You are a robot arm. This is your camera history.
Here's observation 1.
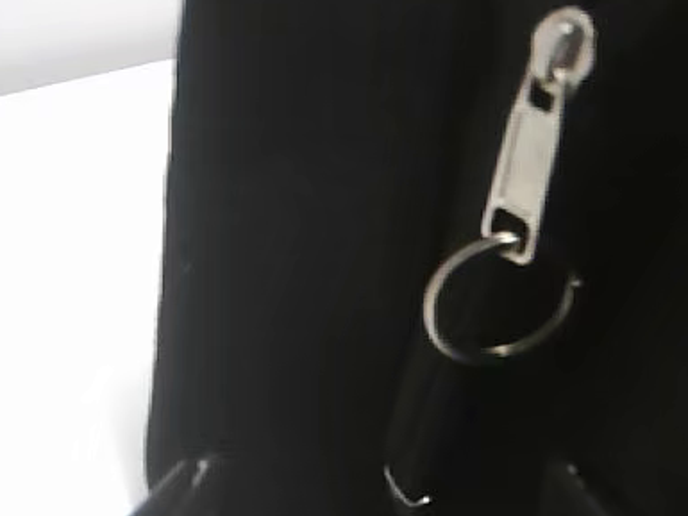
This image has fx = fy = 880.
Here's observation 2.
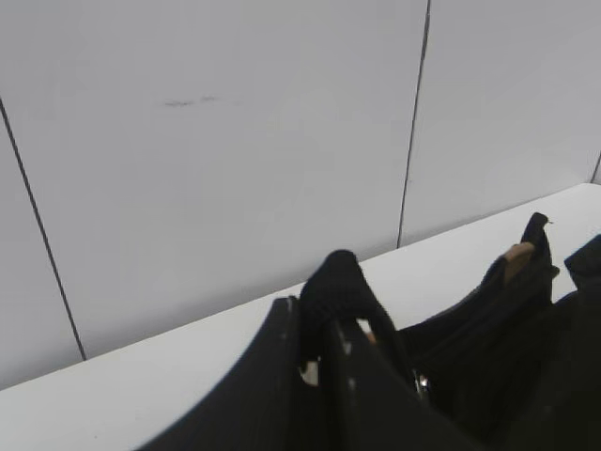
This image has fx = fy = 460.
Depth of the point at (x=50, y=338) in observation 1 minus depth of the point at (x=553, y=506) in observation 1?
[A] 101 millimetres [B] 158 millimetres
B
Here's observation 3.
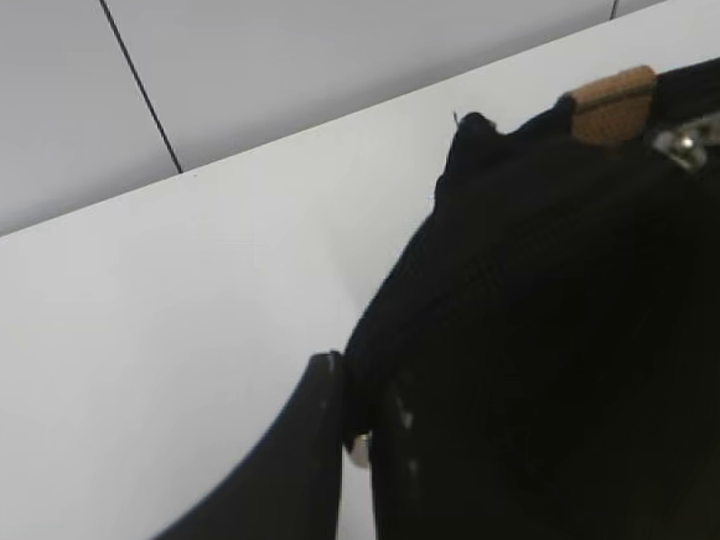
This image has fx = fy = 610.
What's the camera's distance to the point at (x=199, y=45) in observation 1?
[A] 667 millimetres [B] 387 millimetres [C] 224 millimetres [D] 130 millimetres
D
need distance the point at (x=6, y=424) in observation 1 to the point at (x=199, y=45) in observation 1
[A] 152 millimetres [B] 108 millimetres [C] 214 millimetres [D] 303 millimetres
A
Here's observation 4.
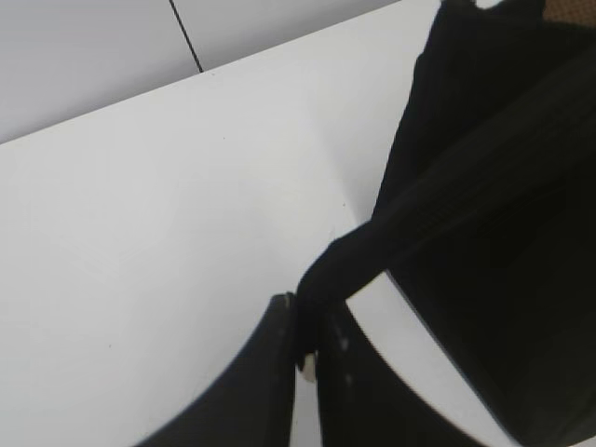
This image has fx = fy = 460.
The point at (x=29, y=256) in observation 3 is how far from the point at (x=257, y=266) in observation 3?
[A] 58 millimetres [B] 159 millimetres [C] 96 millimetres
B
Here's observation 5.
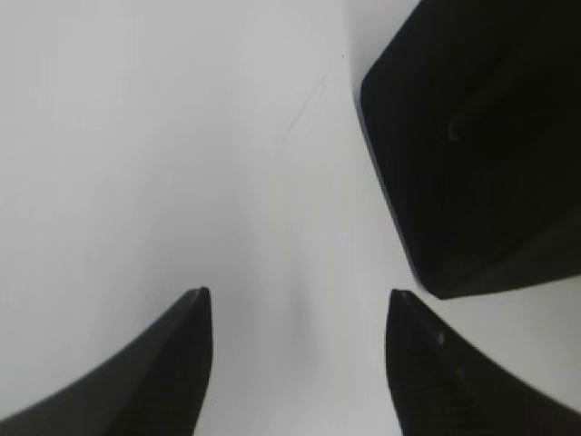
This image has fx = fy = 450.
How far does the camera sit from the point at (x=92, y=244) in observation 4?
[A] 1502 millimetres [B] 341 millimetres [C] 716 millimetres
B
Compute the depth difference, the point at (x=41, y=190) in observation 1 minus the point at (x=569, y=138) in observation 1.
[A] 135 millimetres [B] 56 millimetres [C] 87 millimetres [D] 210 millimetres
D
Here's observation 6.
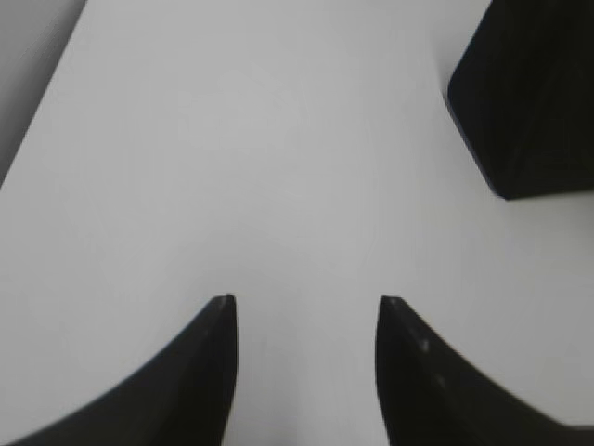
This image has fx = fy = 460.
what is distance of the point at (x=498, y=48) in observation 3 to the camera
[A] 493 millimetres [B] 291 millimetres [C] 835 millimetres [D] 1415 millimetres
A
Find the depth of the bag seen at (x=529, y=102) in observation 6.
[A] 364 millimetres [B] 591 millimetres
A
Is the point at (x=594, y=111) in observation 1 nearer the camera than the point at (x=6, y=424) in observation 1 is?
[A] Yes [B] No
A
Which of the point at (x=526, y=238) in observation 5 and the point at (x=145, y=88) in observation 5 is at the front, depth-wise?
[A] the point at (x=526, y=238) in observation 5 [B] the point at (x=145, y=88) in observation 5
A
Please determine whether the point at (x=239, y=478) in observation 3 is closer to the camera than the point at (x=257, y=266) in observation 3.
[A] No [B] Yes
B
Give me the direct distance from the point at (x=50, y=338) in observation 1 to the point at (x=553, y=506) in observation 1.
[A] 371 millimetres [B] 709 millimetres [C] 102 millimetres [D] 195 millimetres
D
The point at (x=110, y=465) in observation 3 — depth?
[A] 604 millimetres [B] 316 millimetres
B
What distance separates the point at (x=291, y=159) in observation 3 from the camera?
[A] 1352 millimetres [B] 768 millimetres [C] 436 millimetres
C
